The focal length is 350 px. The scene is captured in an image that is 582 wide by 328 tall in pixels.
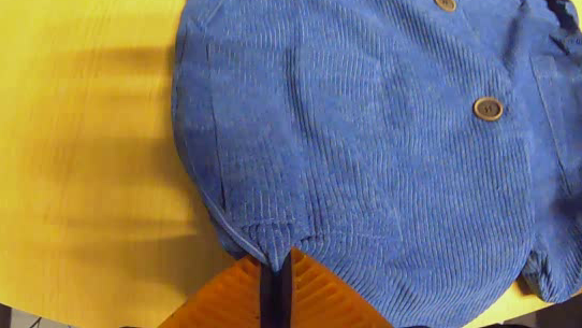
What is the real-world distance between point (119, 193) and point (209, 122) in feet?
0.259

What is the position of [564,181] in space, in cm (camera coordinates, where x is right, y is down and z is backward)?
(23.1, 2.2, -22.2)

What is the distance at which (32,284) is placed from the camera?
0.588 ft

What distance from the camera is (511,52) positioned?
0.780 ft

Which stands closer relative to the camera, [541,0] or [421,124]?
[421,124]

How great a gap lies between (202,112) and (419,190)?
144mm

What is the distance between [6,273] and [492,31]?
454mm

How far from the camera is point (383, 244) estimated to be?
0.190 meters

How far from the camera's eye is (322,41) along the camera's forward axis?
0.722 ft

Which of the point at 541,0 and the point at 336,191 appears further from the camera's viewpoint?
the point at 541,0

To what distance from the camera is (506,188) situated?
7.64 inches

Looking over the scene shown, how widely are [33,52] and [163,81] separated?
0.130m

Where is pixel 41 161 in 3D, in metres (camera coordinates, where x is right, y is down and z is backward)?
(-0.175, 0.002, -0.195)

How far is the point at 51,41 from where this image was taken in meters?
0.212

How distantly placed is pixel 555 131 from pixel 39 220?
0.412m

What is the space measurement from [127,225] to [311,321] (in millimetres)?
148

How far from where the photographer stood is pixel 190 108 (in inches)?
7.75

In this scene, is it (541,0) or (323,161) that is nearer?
(323,161)

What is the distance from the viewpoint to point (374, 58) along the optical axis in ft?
0.734

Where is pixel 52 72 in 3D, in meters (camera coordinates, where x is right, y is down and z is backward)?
(-0.183, -0.076, -0.207)

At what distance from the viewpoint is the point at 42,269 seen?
18.3cm
